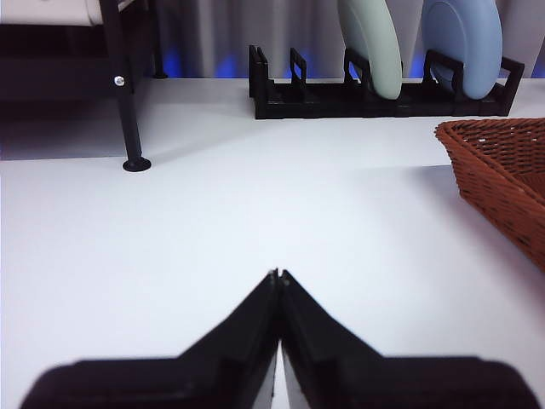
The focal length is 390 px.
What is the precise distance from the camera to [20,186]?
376 mm

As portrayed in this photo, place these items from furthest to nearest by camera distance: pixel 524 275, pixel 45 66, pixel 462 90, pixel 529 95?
pixel 529 95 > pixel 462 90 > pixel 45 66 > pixel 524 275

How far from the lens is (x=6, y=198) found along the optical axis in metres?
0.358

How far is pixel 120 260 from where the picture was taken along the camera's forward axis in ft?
0.970

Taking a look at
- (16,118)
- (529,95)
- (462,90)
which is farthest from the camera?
(529,95)

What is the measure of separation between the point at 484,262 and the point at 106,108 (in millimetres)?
515

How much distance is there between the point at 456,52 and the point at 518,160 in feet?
0.794

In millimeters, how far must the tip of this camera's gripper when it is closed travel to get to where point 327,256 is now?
183

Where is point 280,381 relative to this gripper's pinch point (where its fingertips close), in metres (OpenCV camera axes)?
(0.001, 0.073, 0.087)

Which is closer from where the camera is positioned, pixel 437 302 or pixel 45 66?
pixel 437 302

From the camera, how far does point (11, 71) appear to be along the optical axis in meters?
0.334

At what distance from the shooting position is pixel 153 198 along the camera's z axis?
370 millimetres

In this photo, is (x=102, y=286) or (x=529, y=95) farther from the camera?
(x=529, y=95)

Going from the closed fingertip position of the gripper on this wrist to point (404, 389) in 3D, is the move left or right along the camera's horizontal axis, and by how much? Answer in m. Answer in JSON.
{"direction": "right", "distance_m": 0.017}

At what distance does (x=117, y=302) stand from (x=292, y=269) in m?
0.125

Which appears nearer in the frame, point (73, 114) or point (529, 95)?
point (73, 114)

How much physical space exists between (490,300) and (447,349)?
63 mm

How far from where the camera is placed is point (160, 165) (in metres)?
0.426

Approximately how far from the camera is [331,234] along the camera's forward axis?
0.335 m

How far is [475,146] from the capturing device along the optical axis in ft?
1.314

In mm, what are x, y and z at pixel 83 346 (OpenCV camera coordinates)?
(-117, 85, 232)

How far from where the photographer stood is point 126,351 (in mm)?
230

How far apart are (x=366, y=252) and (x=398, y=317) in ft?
0.219

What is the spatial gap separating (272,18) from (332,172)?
1.397 ft

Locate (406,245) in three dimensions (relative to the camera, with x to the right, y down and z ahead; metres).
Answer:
(0.107, 0.034, 0.326)

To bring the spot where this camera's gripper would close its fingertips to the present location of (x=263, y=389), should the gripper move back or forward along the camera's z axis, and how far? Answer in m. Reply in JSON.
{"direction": "back", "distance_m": 0.035}

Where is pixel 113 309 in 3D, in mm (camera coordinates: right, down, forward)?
(-109, 69, 256)
